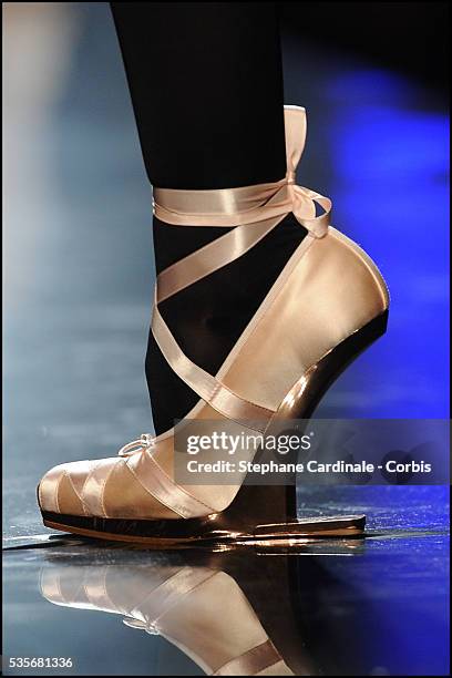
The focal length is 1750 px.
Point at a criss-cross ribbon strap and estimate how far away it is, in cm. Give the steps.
Location: (227, 248)
Edges: (185, 381), (287, 106)
Size in pixels = √((287 − 185)² + (381 − 106)²) = 293 px
Actual size ≈ 16.9 cm
Depth = focal length × actual size / size in pixels = 1750 × 16.9 / 293 = 100.9 cm
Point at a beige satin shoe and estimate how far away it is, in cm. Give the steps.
Location: (247, 377)
Edges: (147, 543), (304, 111)
Size in pixels = √((304 − 147)² + (543 − 111)²) = 460 px
Actual size ≈ 26.4 cm
Depth = focal length × actual size / size in pixels = 1750 × 26.4 / 460 = 100.4 cm
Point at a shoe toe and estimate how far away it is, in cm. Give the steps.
Location: (63, 489)
Edges: (49, 512), (81, 461)
Size in pixels = √((81 − 49)² + (512 − 461)²) = 60 px
Actual size ≈ 3.5 cm
Depth = focal length × actual size / size in pixels = 1750 × 3.5 / 60 = 102.1 cm
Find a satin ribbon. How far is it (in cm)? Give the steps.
Location: (253, 195)
Edges: (157, 217), (319, 193)
Size in pixels = √((319 − 157)² + (217 − 193)²) = 164 px
Actual size ≈ 9.4 cm
Depth = focal length × actual size / size in pixels = 1750 × 9.4 / 164 = 100.3 cm
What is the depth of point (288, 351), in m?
1.01
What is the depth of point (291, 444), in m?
1.01
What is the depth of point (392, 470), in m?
1.16
